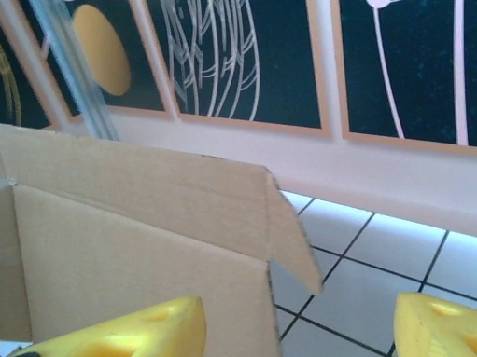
> Gripper needs to go left or right to reach the cardboard seen at 110,229?
Left.
> What distance separates the cardboard seen at 110,229 from the camera?
0.244 metres.
